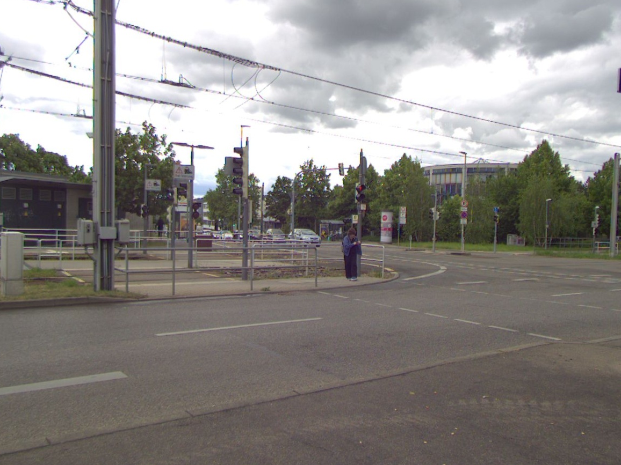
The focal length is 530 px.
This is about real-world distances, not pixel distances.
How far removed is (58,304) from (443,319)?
671cm

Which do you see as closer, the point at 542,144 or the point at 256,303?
the point at 256,303

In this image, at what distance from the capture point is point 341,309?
9.72 m

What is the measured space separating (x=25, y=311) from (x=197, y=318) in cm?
285

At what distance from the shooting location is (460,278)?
54.8ft

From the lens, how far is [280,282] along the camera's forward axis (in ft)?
44.1

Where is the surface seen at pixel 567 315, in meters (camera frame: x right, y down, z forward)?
(4.54, 1.41, 9.77)

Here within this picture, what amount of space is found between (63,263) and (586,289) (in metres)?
15.0

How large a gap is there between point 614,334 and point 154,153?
27765 mm

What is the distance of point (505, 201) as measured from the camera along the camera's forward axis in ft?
214

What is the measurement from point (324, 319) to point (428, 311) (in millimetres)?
2267

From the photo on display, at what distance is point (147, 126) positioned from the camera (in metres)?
32.5

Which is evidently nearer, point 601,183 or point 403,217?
point 403,217

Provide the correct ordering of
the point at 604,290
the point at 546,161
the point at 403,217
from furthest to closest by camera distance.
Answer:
the point at 546,161 > the point at 403,217 > the point at 604,290

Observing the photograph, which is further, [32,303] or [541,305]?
[541,305]

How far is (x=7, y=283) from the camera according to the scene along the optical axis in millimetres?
9719

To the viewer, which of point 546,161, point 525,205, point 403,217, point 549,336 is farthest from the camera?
point 546,161

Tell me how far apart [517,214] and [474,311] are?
51410 mm

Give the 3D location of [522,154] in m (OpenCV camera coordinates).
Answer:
(26.92, -9.60, 69.73)

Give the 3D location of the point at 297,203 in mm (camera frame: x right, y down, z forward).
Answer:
(-2038, -4204, 78348)

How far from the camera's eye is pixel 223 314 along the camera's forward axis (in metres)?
8.73

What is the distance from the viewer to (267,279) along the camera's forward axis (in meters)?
14.2

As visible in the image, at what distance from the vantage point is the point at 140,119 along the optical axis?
32459 millimetres
